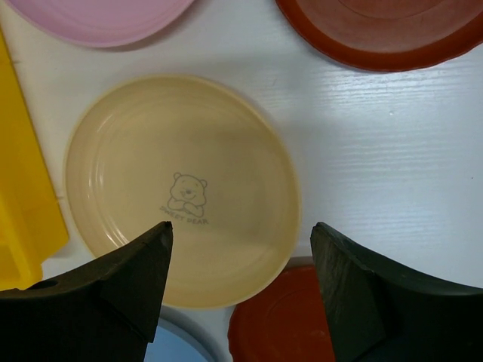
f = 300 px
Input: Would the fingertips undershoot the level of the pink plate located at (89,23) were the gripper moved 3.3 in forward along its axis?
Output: Yep
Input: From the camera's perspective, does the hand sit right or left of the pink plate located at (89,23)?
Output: Right
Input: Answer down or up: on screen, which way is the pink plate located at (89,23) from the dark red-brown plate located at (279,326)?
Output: Up
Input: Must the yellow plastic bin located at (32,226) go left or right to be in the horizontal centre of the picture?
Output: Right
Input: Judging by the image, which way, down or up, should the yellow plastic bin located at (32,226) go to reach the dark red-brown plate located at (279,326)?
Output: Down
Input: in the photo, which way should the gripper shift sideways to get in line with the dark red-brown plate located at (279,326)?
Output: Right
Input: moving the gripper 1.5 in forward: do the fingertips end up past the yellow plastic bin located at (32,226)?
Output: Nope
